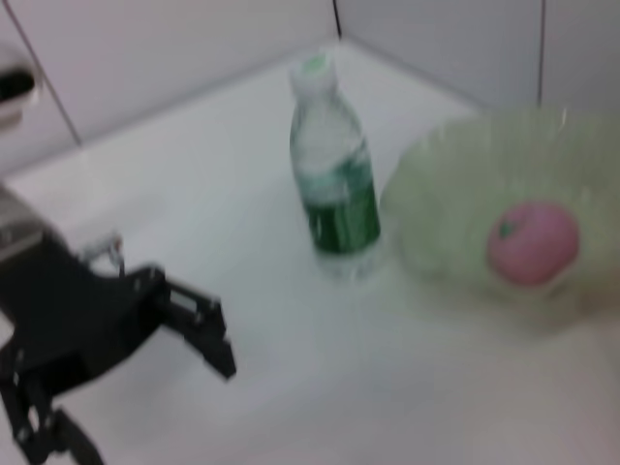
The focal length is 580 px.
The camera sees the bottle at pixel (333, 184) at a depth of 42.9 centimeters.
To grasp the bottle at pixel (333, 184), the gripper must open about 5.6 centimeters.
